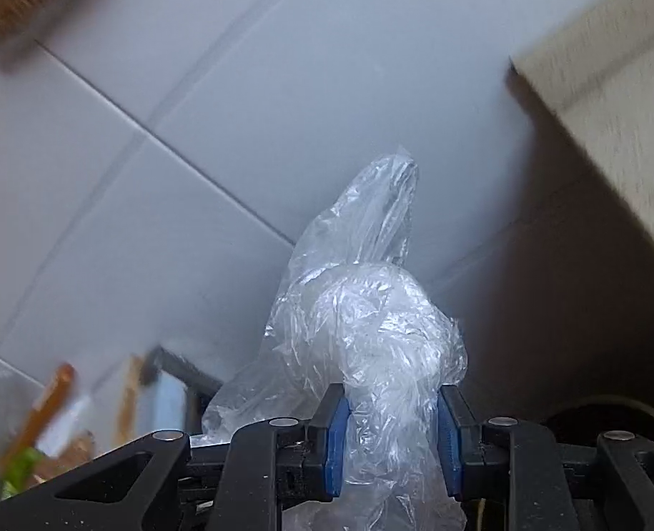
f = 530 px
depth of the point at column 507, row 110
Options: 12.9 inches | 1.8 inches | 3.5 inches | 6.8 inches
Answer: 12.9 inches
From where the camera stands, is the smaller plastic wad at column 375, row 321 or the point at column 94, row 106 closer?
Options: the smaller plastic wad at column 375, row 321 | the point at column 94, row 106
Answer: the smaller plastic wad at column 375, row 321
What's the distance from my viewpoint to the point at column 510, row 51?
Options: 11.9 inches | 22.4 inches
Answer: 11.9 inches
Which one is more in the foreground, the point at column 295, row 26 or the point at column 318, row 324?
Options: the point at column 295, row 26 | the point at column 318, row 324
Answer: the point at column 318, row 324
I need the actual distance from the smaller plastic wad at column 375, row 321 to the point at column 510, row 51, not the on-screen one.
Options: 9.1 inches | 19.6 inches
Answer: 9.1 inches
